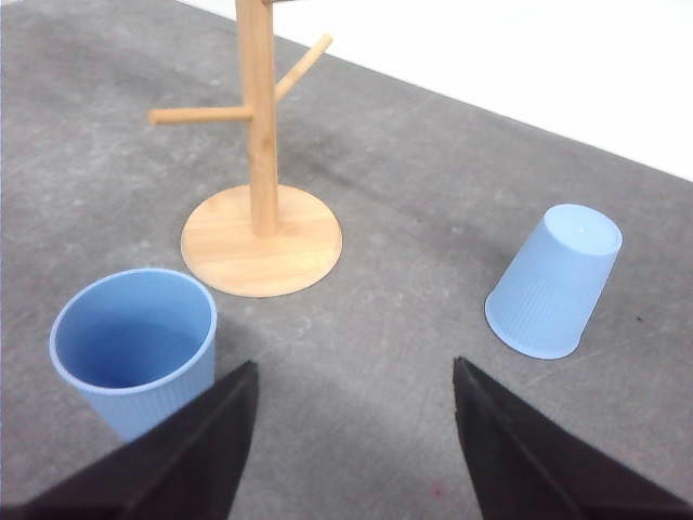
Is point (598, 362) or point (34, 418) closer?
point (34, 418)

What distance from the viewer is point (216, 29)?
81.0cm

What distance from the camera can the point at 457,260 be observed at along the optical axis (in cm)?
48.1

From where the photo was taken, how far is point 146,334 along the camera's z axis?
0.321 m

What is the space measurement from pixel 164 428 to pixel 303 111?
2.006 ft

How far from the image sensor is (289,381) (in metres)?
0.368

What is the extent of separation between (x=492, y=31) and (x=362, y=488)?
58.9cm

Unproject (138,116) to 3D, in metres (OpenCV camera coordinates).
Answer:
(-0.267, -0.175, 0.605)

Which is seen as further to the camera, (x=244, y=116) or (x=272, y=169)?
(x=272, y=169)

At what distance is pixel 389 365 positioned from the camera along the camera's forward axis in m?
0.387

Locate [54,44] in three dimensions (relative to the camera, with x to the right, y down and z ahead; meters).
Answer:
(-0.441, -0.313, 0.719)

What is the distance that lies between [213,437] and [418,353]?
318 millimetres

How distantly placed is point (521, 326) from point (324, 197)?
246 mm

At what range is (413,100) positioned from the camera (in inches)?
27.79

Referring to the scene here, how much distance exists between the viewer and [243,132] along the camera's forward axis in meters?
0.605

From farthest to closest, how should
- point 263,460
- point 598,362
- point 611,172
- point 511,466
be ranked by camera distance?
point 611,172
point 598,362
point 263,460
point 511,466

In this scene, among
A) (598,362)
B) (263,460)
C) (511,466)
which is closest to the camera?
(511,466)

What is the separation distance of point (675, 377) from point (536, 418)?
394mm

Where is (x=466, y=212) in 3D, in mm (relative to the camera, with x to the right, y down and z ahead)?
(121, -50, 536)

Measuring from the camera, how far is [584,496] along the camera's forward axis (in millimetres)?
69

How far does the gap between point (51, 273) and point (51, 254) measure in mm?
24

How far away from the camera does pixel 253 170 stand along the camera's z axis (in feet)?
1.347

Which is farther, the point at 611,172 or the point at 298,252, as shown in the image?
the point at 611,172
